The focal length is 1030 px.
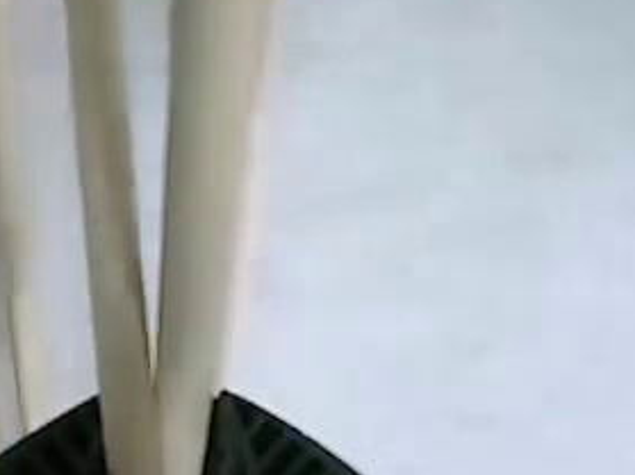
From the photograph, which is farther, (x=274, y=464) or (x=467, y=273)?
(x=467, y=273)

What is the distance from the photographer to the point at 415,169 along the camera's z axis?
0.546ft

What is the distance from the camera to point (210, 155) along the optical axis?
155 mm

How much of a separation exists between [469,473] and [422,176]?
64 mm

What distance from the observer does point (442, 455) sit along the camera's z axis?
19.5cm

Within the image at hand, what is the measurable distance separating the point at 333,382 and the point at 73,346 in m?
0.047

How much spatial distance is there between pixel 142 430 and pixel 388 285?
0.197ft

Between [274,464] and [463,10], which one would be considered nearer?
[274,464]

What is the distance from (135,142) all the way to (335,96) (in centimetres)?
3.1

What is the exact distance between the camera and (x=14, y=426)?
189 millimetres

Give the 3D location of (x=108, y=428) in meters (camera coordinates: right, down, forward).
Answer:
(-0.026, 0.024, 0.128)

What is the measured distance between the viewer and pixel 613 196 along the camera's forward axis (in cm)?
17.1

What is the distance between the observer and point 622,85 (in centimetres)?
16.2

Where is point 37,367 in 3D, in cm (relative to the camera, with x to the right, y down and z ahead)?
(-5.0, 2.3, 18.2)

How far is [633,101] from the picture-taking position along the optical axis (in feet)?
0.535

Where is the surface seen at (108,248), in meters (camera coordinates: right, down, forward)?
(-0.031, 0.002, 0.151)

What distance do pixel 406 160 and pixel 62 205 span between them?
0.184 ft

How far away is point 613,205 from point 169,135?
0.235 ft

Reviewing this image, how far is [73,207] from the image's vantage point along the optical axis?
0.548 ft

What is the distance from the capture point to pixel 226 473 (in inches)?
4.70
